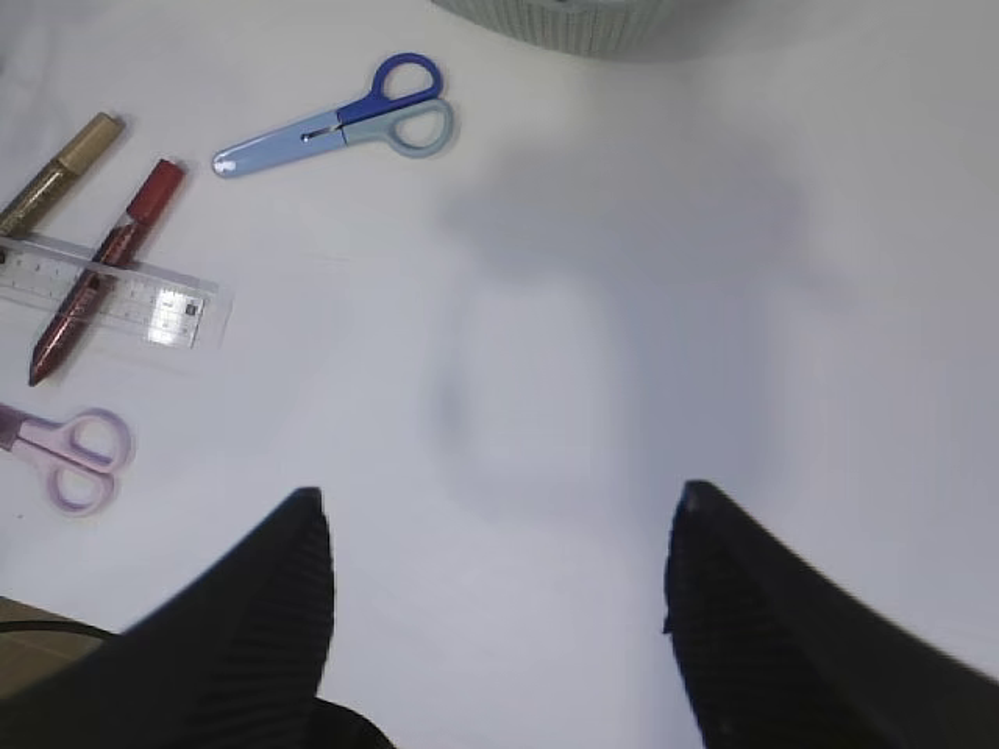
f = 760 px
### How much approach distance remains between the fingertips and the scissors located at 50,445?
roughly 24.0 centimeters

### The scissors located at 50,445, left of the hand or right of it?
left

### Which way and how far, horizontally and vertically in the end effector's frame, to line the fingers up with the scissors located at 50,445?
22.0 centimeters to the left and 13.4 centimeters down

